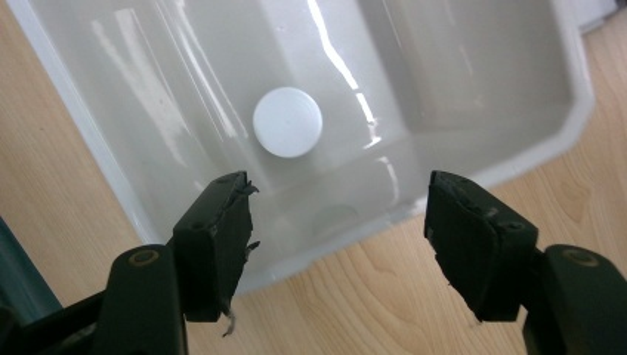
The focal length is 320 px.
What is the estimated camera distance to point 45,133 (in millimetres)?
235

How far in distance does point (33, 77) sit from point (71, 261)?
139 millimetres

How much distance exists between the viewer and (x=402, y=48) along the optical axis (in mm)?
233

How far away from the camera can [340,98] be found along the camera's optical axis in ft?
0.780

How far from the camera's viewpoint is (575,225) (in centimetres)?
26.2

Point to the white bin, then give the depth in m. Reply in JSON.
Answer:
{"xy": [110, 139], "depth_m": 0.123}

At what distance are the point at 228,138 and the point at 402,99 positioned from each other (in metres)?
0.133

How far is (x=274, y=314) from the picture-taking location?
0.264 meters

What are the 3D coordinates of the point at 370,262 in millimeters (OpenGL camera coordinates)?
(46, -69, -260)

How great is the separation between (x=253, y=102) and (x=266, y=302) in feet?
0.522

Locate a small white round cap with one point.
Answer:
(287, 123)

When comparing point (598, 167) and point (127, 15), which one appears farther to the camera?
point (598, 167)

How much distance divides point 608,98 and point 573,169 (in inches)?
2.32

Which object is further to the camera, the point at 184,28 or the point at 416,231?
the point at 416,231

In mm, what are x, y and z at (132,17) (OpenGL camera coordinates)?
(-126, 111, -222)

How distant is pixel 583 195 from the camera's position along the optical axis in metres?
0.258

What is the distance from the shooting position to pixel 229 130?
0.238 metres

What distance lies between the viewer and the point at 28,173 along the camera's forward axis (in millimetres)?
239
